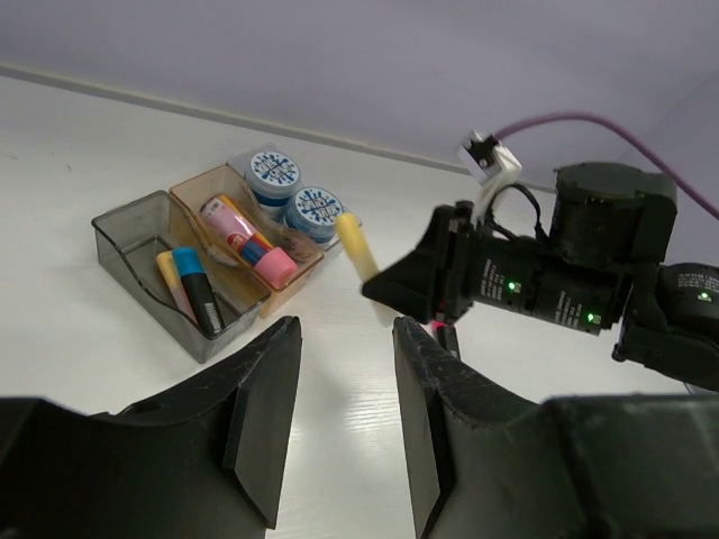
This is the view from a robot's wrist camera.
lens-to-spot at 664,288 distance: 0.28 m.
est. distance the spot at 269,246 to the spot at 425,104: 0.42 m.
the spot at 269,246 observed depth: 0.49 m.
the spot at 361,170 camera range: 0.71 m.
the spot at 560,341 / the spot at 361,170 distance: 0.41 m.
Euclidean the spot at 664,288–the spot at 455,264: 0.14 m.
